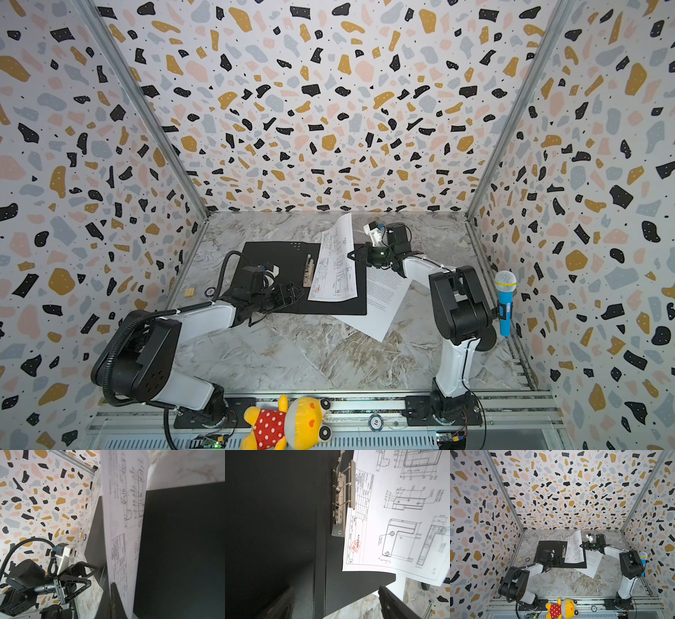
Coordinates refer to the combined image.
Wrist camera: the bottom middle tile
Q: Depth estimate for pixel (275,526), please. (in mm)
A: 93 mm
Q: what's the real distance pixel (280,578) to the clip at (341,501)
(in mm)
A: 123 mm
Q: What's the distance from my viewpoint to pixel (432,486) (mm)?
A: 156 mm
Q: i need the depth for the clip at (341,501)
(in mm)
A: 150 mm
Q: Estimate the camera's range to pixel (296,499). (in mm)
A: 107 mm
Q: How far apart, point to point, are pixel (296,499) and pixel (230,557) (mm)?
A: 74 mm
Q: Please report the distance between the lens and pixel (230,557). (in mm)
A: 72 mm
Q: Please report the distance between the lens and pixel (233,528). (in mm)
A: 75 mm
